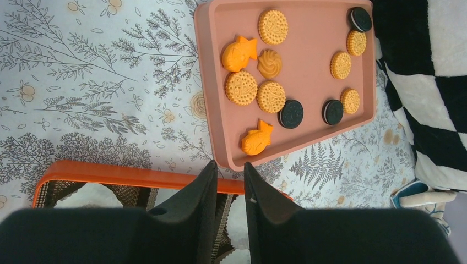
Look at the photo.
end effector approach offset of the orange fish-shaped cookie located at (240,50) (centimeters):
20
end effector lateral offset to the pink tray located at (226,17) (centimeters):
left: 1
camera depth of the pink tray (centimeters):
31
